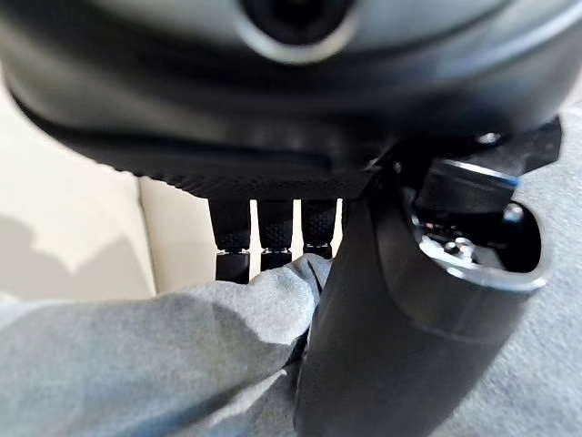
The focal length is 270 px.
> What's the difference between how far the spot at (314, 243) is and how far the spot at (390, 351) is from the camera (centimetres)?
7.0
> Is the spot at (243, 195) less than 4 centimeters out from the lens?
no
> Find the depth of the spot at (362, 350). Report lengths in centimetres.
8.2
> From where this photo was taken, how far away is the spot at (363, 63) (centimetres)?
5.0
